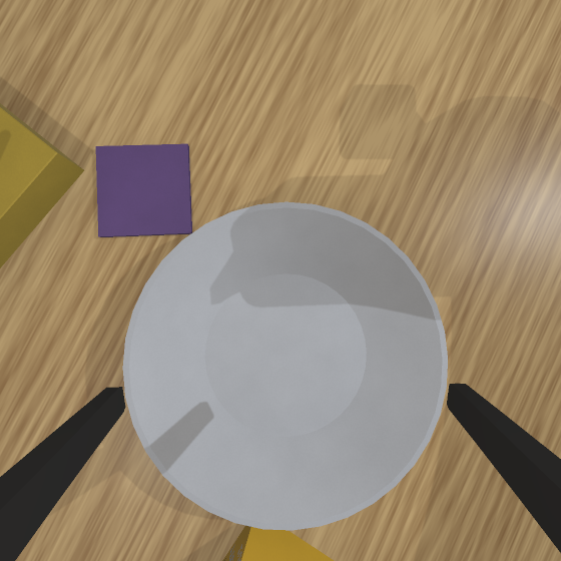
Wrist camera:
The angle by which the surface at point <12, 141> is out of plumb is 90 degrees.
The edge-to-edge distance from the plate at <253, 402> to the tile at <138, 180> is 2 centimetres.
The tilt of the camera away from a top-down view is 3 degrees.
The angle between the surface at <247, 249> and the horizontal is 35 degrees.
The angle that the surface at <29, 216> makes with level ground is 90 degrees.
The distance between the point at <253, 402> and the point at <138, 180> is 14 centimetres.
